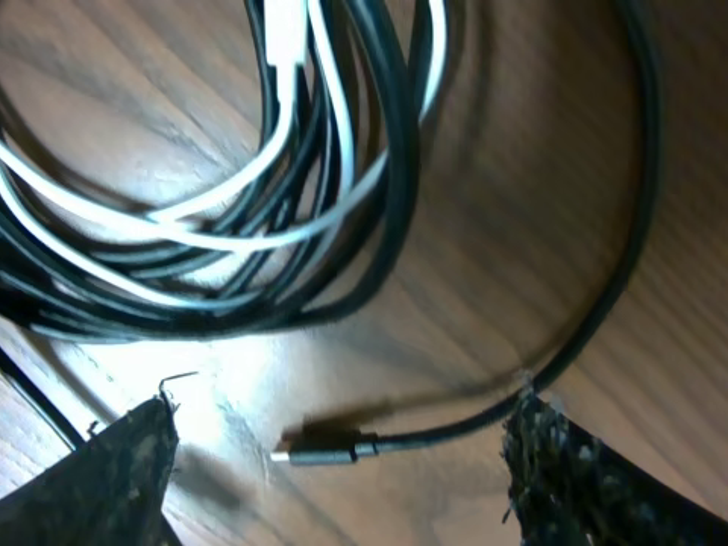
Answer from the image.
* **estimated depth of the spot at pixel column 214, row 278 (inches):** 5.5
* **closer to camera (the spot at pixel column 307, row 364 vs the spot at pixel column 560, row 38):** spot at pixel column 560, row 38
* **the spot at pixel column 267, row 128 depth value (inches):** 5.0
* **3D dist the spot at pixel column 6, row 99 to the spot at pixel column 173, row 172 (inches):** 1.9
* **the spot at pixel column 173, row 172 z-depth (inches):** 5.2
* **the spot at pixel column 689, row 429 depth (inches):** 6.2
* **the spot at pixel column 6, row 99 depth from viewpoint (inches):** 4.9
